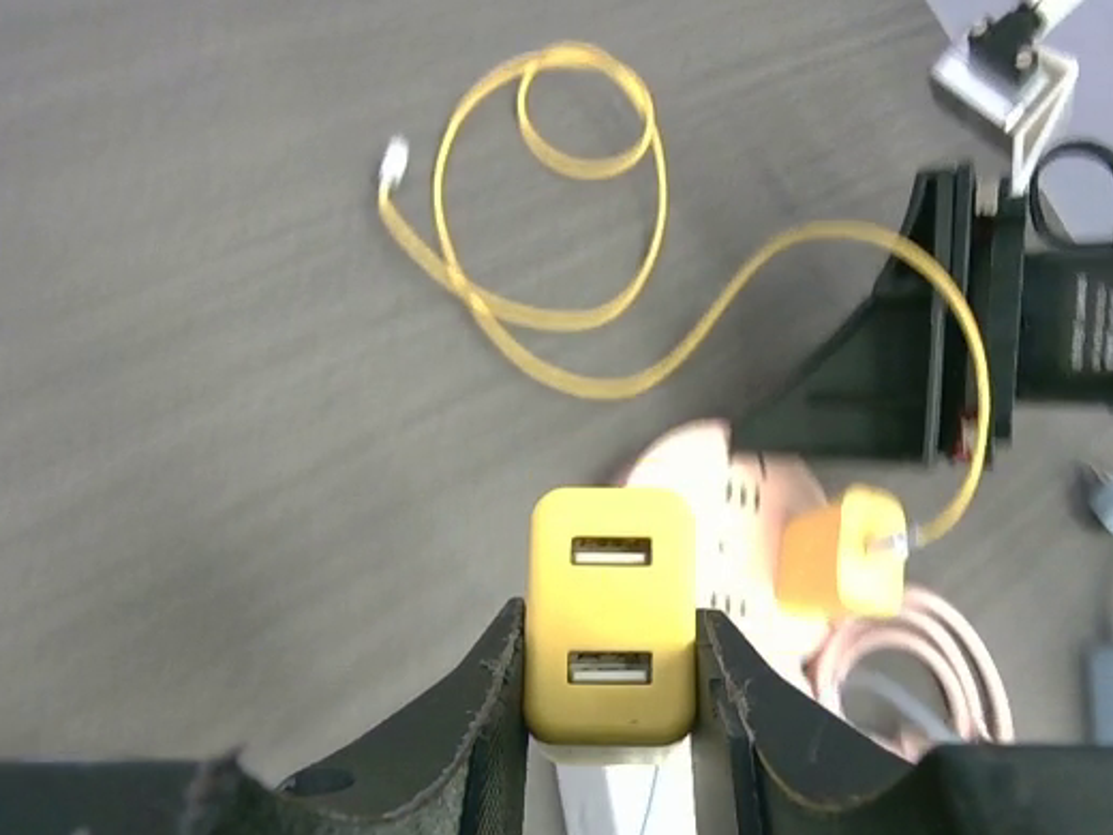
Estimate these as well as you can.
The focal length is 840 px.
- If you stood beside the camera facing the same way as the lens, which side is the yellow plug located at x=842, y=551 on, left or right?
- Right
- For the yellow plug to come late in a sideways sweep across the picture, which side should the sweep start on, left or right?
- Left
